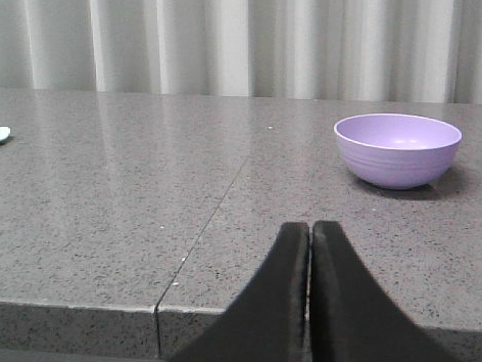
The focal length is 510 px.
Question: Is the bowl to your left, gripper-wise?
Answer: no

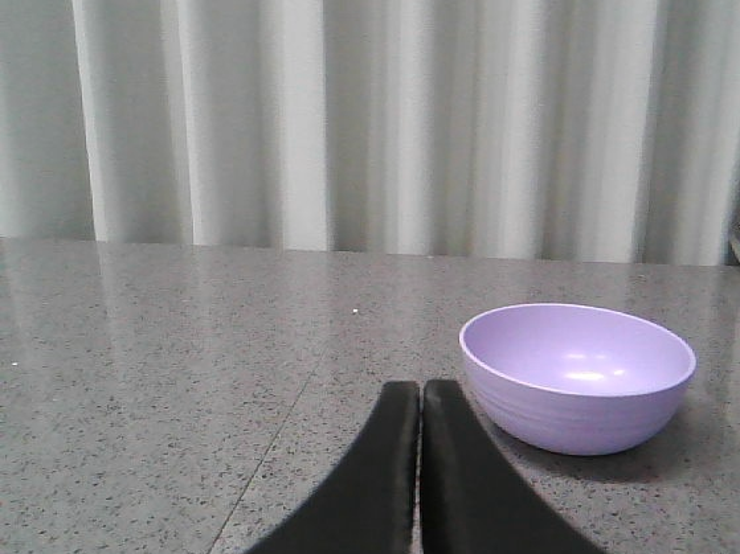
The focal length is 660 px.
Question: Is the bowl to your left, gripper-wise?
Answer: no

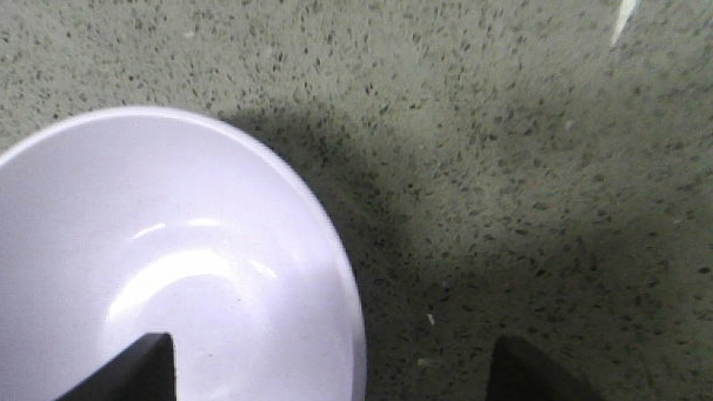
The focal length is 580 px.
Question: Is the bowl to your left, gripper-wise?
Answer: yes

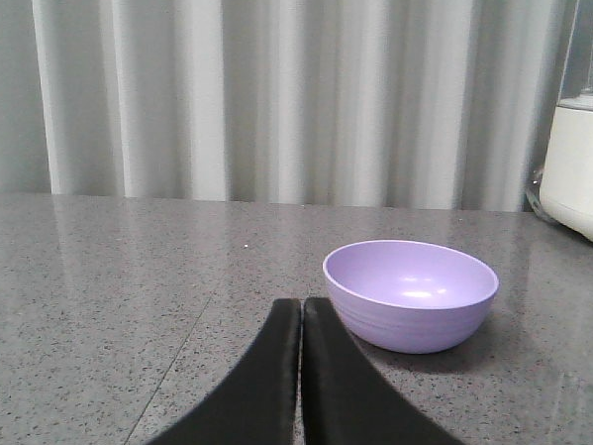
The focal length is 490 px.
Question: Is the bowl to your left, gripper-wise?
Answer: no

